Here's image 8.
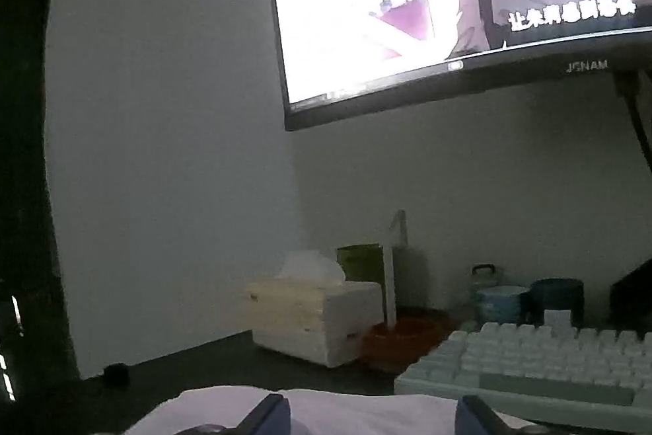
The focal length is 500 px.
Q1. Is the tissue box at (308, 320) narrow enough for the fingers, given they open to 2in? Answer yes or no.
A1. no

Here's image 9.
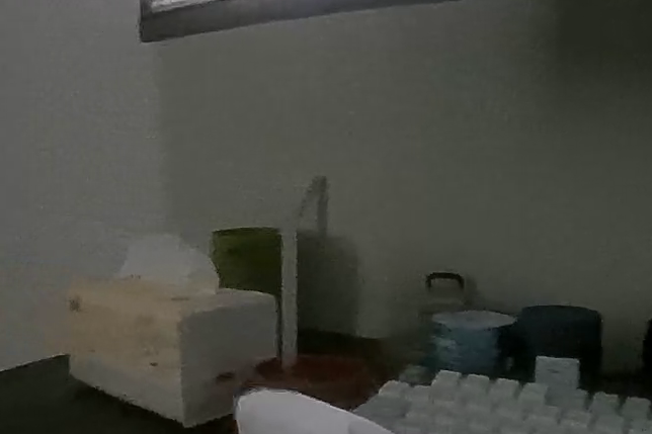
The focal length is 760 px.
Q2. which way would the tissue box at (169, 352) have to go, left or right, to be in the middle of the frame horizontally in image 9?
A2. right

